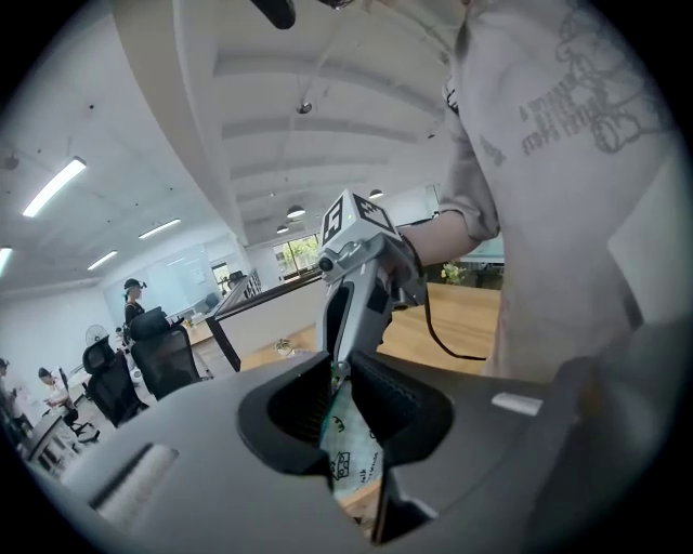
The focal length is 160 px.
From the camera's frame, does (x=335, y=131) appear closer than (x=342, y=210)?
No

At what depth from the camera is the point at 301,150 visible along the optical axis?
3642 millimetres

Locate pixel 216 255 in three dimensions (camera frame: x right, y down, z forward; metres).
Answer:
(-4.193, -0.591, 4.608)

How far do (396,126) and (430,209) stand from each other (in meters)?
3.257

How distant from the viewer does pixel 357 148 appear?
419.6 centimetres

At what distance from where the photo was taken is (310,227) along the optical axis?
6.904 m

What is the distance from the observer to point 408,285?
179 millimetres

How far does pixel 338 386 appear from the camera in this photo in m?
0.099

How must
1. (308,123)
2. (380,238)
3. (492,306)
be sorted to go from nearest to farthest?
1. (380,238)
2. (492,306)
3. (308,123)

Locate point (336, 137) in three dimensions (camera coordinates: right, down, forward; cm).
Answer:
(-16.0, -352.1, 349.7)

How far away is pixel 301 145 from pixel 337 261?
15.386 ft

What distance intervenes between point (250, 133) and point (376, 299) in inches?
163.09

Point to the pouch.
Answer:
(352,450)

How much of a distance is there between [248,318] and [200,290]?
5.169 m

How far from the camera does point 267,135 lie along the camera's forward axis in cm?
268.9

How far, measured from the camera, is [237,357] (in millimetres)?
819

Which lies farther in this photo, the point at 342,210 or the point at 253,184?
the point at 253,184

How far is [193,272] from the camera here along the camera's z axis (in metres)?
4.025
